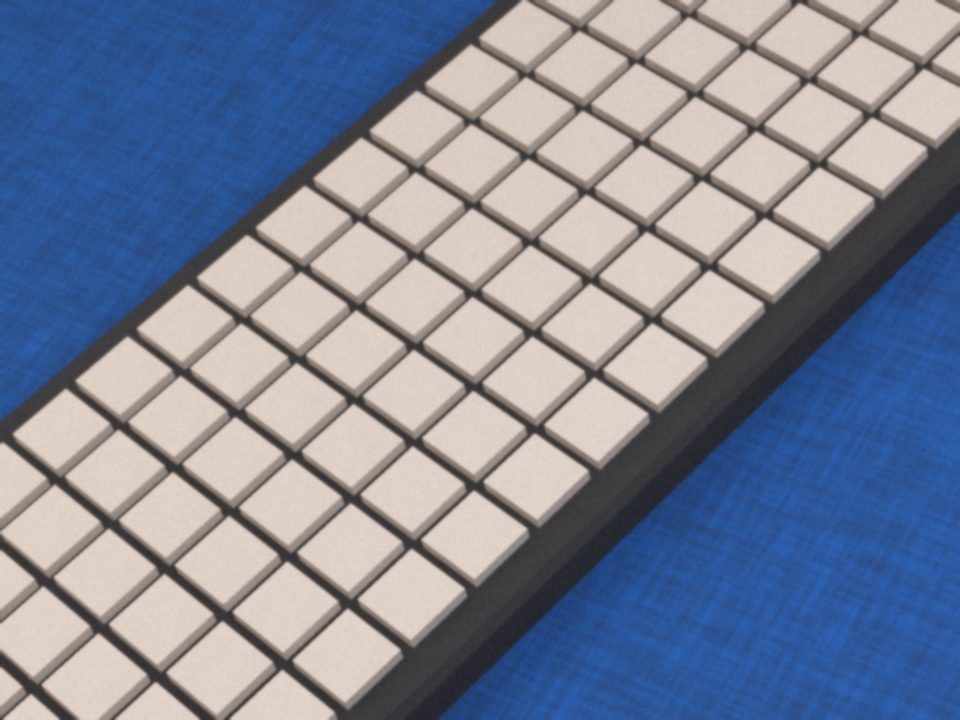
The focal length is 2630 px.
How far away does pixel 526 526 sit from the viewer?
558mm

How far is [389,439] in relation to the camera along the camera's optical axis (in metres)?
0.574

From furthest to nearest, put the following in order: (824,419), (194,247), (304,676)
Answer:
(194,247), (824,419), (304,676)

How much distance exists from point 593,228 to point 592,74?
49mm

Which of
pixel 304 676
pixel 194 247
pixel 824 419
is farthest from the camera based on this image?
pixel 194 247

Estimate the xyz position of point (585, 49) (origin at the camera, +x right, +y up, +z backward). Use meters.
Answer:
(0.026, 0.075, -0.638)

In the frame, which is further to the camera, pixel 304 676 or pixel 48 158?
pixel 48 158

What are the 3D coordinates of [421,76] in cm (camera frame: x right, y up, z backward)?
(-1.4, 7.0, -64.6)

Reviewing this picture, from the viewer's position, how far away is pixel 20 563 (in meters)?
0.574

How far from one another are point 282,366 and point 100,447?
4.5cm

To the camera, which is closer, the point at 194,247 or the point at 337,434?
the point at 337,434

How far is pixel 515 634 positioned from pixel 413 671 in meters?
0.025

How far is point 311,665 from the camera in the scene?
1.777ft

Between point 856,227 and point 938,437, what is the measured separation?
2.11 inches

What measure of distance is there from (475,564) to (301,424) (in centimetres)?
5.7

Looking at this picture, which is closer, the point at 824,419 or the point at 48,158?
the point at 824,419

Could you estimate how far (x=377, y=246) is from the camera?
61.0cm

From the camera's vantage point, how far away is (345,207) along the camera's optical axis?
62.3 cm

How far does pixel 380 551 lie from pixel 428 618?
21mm

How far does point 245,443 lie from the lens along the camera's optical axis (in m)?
0.580

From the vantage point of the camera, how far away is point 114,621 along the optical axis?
0.557 metres

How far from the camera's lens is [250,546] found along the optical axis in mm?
563

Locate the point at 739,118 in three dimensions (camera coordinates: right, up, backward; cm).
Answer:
(6.1, 5.7, -62.0)
